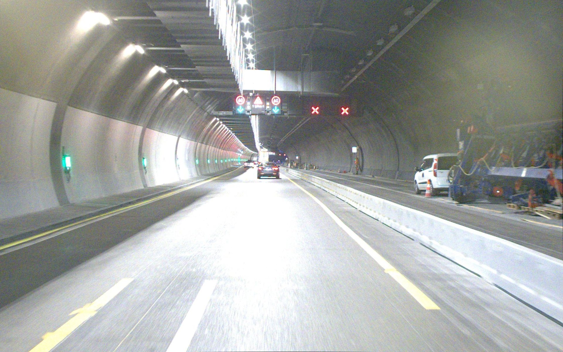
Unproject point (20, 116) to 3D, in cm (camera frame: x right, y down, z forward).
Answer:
(-632, -137, 2452)

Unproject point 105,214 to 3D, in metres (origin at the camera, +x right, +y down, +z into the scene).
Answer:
(-4.60, 1.11, 26.52)

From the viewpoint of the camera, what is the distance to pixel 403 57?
2084 inches

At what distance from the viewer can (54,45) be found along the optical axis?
81.3 feet

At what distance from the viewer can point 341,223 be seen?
2443 cm

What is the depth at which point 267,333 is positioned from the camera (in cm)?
887

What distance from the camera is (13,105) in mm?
23662

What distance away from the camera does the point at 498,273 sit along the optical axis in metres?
12.4

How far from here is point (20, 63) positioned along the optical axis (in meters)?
23.0

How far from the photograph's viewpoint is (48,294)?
11.4 m

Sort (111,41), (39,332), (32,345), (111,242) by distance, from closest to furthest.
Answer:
(32,345), (39,332), (111,242), (111,41)

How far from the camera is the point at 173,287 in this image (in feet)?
39.4

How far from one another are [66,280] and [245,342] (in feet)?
15.4

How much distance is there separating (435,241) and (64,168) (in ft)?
50.5

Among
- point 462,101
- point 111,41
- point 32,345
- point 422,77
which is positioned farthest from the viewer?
point 422,77

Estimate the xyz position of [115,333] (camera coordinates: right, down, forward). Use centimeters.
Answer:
(-144, 140, 881)

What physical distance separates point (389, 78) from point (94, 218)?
39.4 meters

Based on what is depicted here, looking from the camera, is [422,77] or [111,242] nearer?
[111,242]

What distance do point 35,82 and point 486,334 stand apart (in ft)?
59.9

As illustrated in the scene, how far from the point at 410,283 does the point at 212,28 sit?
18633 mm

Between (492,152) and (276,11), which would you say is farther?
(276,11)

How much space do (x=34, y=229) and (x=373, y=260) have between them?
809 cm

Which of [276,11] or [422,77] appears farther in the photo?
[422,77]
